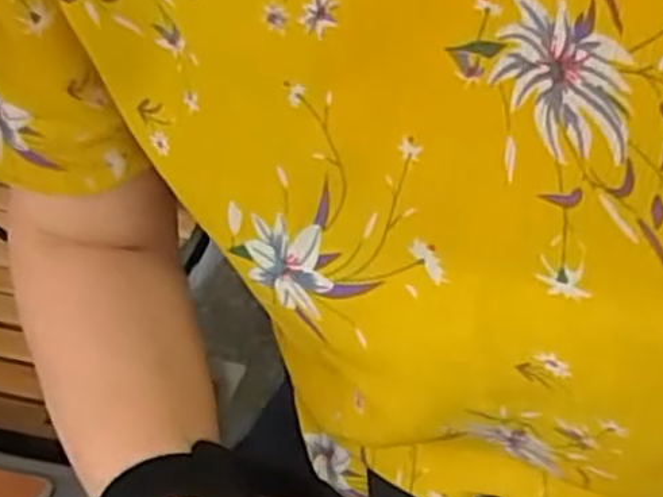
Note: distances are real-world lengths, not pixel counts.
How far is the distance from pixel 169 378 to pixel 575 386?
0.18 meters

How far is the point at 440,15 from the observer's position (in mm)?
209

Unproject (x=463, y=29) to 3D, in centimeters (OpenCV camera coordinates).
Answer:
(3.4, -5.5, 20.8)

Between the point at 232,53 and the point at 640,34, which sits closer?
the point at 640,34

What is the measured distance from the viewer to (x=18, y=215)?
394 mm

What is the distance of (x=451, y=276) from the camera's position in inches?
9.10

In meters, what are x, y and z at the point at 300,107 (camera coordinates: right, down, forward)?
(-0.008, -0.040, 0.238)

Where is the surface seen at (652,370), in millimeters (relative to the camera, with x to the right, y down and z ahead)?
(87, 33, 220)

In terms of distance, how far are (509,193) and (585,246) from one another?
0.02 meters

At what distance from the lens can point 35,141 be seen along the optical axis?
33.2 cm

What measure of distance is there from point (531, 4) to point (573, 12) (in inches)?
0.43

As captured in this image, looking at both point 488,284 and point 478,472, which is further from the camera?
point 478,472

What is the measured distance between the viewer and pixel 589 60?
0.619 feet

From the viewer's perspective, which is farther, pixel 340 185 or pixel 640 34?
pixel 340 185

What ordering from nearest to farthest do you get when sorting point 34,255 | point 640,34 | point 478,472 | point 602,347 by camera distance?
point 640,34, point 602,347, point 478,472, point 34,255

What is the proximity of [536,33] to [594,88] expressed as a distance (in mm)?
19

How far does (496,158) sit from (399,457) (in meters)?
0.17

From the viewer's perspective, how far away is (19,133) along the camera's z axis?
0.33 metres

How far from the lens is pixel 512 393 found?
0.830 ft

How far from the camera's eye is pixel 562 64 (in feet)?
0.63

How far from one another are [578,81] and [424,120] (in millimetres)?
45

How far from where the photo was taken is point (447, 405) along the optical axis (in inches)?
10.66

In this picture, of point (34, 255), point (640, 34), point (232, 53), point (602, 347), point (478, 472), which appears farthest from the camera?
point (34, 255)
